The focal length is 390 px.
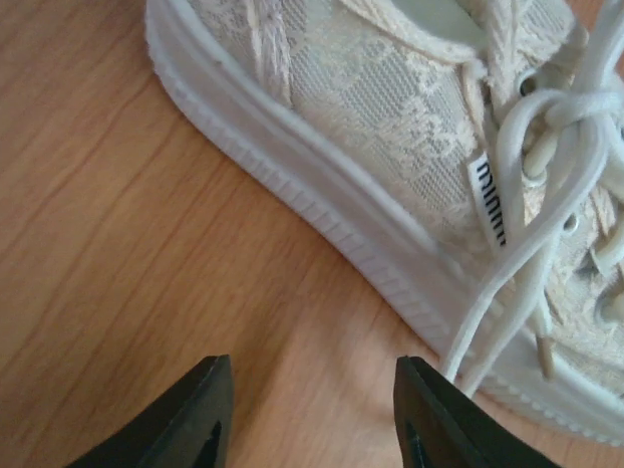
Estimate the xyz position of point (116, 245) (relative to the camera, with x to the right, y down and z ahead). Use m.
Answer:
(-0.060, 0.004, 0.120)

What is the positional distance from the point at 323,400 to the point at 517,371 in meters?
0.061

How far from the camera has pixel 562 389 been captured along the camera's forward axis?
0.113m

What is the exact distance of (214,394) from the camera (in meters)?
0.079

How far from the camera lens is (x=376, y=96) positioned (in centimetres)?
8.8

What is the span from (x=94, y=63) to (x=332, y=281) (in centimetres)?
10.6

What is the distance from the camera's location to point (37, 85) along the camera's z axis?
121mm

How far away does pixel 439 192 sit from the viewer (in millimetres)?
92

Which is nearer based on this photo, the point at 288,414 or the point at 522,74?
the point at 522,74

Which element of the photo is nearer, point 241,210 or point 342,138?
point 342,138

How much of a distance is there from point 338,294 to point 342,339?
0.015 metres

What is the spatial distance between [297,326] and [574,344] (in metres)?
0.080

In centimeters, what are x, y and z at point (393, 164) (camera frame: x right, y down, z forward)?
(1.9, -1.6, 9.3)

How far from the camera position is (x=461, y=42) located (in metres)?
0.086

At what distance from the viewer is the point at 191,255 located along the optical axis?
125 millimetres

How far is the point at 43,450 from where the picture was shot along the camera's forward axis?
0.108 meters

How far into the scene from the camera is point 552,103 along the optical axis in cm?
8.7

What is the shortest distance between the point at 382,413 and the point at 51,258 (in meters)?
0.117

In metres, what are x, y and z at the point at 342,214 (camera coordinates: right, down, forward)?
(0.009, -0.006, 0.118)

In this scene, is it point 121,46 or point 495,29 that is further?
point 121,46
